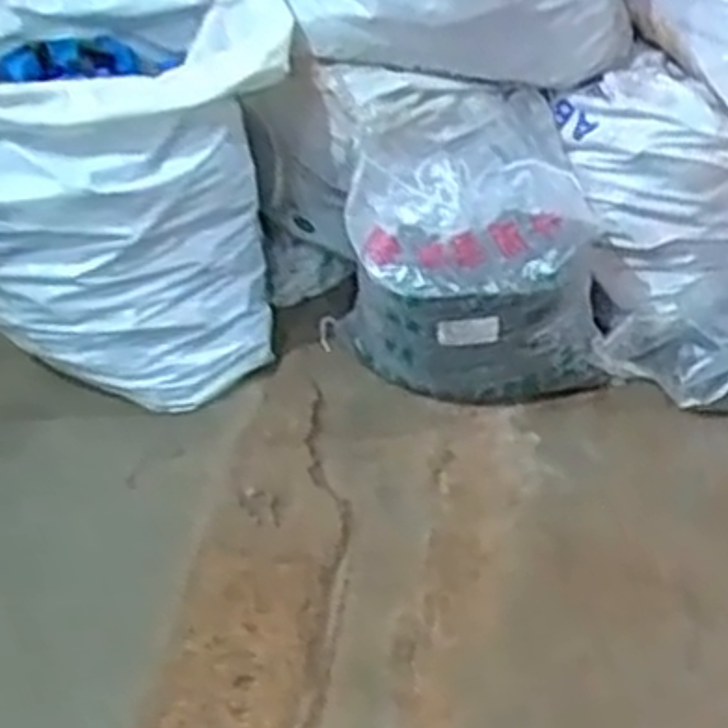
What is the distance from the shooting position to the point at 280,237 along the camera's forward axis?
155.0 cm

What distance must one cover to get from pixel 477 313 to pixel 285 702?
1.482ft

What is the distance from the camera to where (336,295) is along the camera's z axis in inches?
62.08

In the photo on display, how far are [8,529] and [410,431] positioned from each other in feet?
1.384

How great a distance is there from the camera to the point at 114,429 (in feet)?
4.416

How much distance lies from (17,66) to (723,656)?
1045 mm

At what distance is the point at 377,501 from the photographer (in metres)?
1.266

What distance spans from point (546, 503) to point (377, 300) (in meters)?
0.274

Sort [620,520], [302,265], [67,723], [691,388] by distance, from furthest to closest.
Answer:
1. [302,265]
2. [691,388]
3. [620,520]
4. [67,723]

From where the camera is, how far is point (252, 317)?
1410 mm

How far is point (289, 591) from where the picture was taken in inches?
44.78

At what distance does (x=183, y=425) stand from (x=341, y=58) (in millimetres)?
426

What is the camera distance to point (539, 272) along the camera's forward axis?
1281 millimetres

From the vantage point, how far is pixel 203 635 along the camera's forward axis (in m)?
1.086

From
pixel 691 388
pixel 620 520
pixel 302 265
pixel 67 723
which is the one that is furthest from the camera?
pixel 302 265

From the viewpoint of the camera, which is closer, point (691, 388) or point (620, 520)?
point (620, 520)

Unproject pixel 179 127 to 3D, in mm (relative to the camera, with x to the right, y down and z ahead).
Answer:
(-176, -227, 1260)

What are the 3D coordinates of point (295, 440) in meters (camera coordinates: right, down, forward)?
(-0.073, 0.082, 1.360)

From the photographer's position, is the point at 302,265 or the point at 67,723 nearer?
the point at 67,723

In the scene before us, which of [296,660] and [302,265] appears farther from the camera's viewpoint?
[302,265]

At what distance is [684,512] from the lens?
4.075 ft

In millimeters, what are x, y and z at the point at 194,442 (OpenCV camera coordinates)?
(-176, 82, 1334)

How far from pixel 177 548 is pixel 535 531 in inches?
13.36
